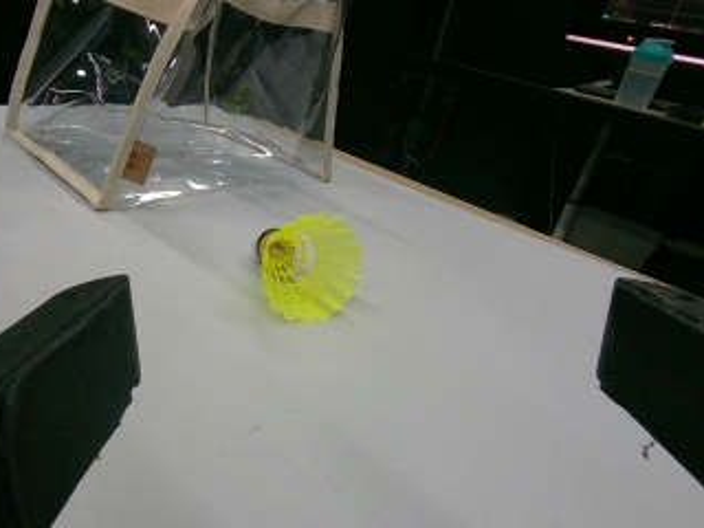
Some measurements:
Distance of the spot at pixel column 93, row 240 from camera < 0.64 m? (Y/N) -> Y.
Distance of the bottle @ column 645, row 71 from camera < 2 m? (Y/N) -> Y.
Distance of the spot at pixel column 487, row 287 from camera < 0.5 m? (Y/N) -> Y.
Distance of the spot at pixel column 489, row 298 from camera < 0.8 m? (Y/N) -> Y.
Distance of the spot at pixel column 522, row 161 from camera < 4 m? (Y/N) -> Y.
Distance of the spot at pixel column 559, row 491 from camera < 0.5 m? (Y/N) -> Y.
